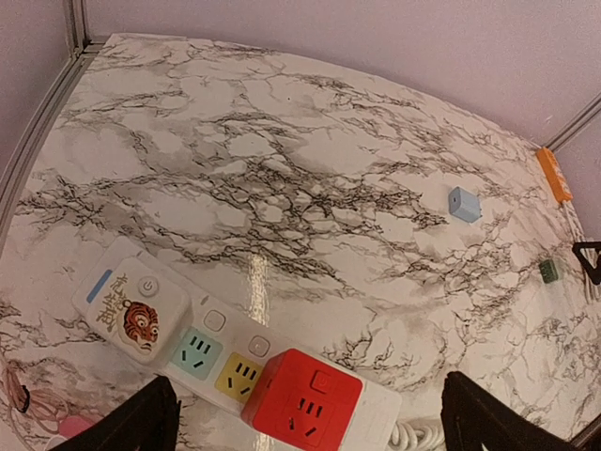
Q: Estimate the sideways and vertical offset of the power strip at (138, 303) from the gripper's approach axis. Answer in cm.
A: The gripper should go 10.6cm to the left and 2.6cm down.
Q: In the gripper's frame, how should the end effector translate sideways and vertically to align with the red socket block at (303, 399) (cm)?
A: Go 0.3cm to the left and 8.5cm down.
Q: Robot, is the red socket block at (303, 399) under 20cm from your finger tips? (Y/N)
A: Y
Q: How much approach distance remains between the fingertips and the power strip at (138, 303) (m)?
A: Around 0.079m to go.
